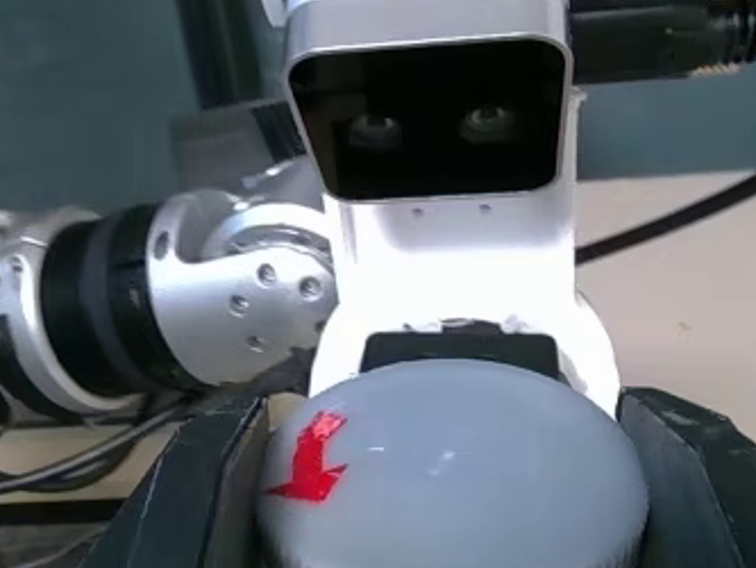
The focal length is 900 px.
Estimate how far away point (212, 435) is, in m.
0.11
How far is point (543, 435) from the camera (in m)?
0.12
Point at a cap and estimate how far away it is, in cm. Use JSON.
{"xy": [455, 487], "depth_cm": 11.4}
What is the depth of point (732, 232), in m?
0.60
